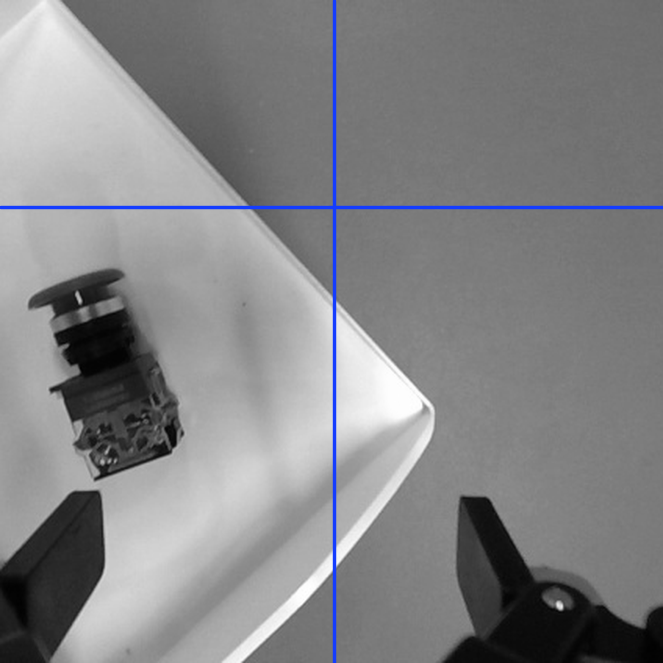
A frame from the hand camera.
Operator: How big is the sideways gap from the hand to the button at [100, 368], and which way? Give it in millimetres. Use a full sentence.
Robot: Measured left/right from the fingertips, the button at [100, 368] sits 76 millimeters left.
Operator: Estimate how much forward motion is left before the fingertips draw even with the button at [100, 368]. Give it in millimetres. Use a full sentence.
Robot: The gripper's remaining advance to be level with the button at [100, 368] is 75 millimeters.
